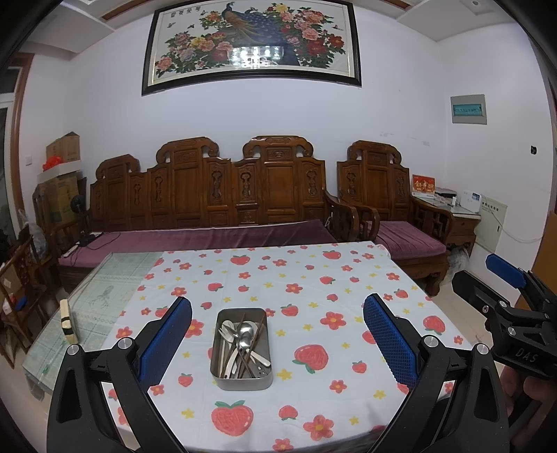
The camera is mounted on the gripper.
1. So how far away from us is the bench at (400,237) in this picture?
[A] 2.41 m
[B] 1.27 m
B
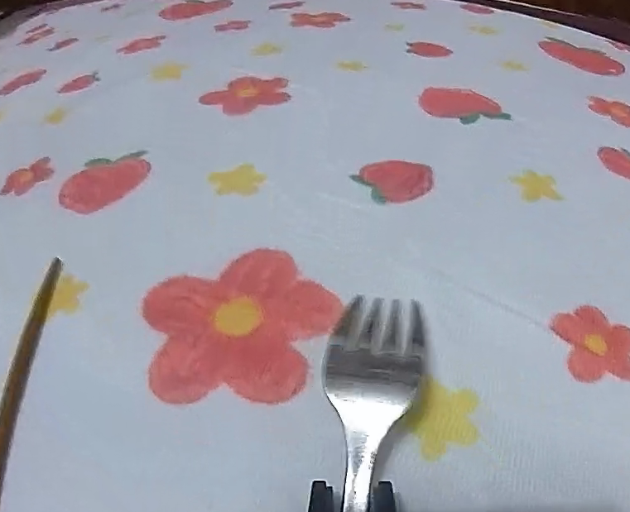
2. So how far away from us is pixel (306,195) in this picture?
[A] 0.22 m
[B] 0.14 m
A
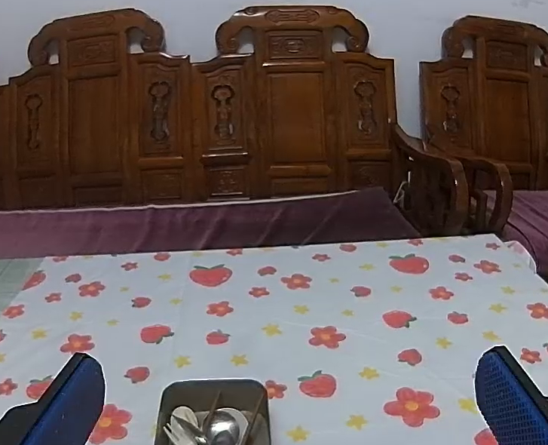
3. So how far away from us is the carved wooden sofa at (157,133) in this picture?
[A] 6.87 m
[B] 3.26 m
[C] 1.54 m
C
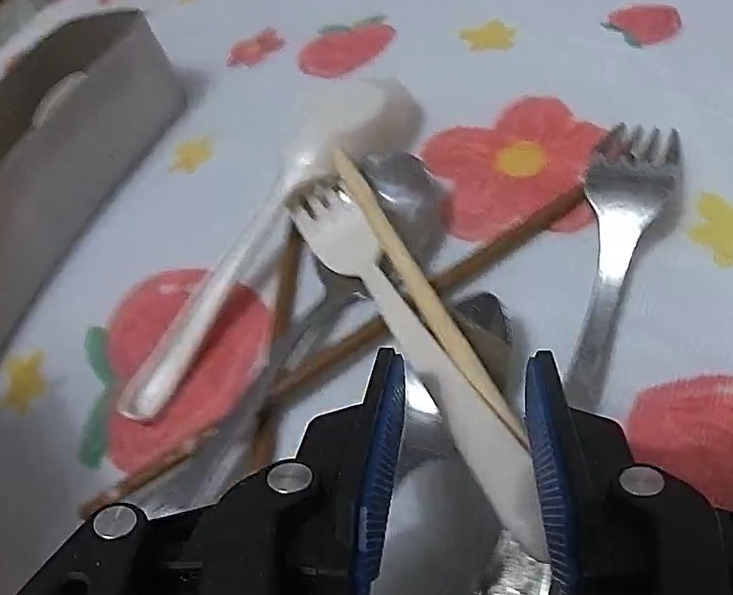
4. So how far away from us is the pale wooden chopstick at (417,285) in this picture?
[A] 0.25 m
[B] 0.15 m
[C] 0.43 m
B
